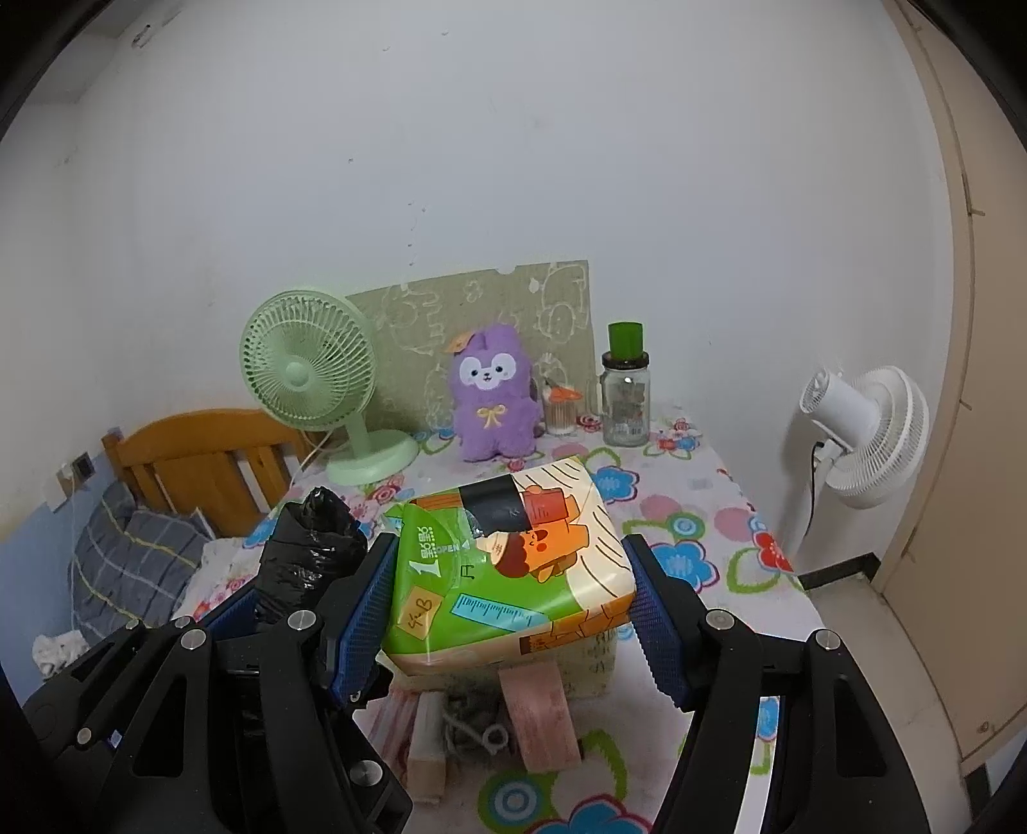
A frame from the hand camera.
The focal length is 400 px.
Compared with the white fan at (850, 418), is the green fan at (308, 360) on the right or the left in the picture? Return JSON.
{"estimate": "left"}

Which horizontal direction does the purple plush at (497, 415) take toward the green fan at (308, 360) in this image, right or left? Return JSON.
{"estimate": "left"}

Can you tell me if the purple plush at (497, 415) is too wide for a gripper that opens to 50 mm? Return JSON.
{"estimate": true}

